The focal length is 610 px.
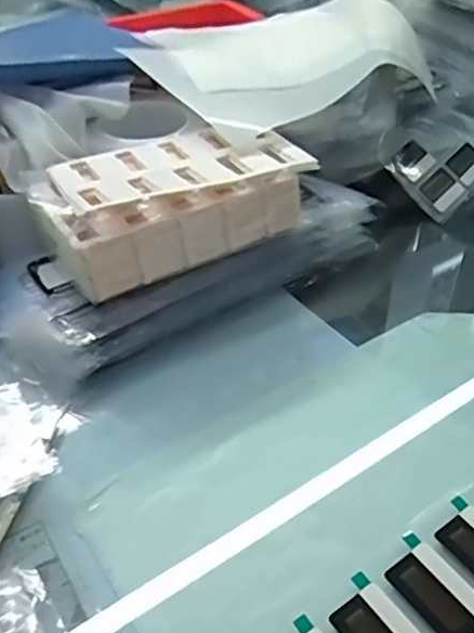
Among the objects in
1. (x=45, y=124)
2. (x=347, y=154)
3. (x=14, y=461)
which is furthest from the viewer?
(x=347, y=154)

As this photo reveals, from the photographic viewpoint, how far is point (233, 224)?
1.548 feet

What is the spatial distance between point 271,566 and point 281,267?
0.253 metres

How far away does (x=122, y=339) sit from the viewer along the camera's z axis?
444mm

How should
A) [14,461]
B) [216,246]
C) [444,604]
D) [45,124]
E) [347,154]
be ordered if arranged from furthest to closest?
[347,154]
[45,124]
[216,246]
[14,461]
[444,604]

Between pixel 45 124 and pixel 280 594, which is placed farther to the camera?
pixel 45 124

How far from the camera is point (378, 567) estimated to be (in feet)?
1.070

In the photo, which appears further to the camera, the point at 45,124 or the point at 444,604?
the point at 45,124

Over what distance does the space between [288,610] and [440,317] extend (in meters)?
0.272

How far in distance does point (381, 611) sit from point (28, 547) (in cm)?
20.7

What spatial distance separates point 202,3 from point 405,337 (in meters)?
0.569

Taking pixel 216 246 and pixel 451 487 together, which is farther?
pixel 216 246

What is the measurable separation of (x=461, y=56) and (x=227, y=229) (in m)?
0.450

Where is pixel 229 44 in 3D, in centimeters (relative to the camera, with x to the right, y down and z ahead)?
(-0.3, -29.1, 71.4)

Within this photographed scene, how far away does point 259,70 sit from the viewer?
2.351ft

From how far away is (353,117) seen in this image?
57.1 centimetres

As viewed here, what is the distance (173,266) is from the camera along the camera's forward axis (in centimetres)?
46.2

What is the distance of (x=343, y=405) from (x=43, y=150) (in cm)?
30.4

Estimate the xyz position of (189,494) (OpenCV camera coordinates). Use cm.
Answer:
(-2.9, 11.5, 38.3)

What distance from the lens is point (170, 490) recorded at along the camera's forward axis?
1.265 ft

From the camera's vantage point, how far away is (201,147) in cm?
50.7

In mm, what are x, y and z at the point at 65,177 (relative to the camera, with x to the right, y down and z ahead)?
(-124, -99, 485)

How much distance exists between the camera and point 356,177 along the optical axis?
0.629 m
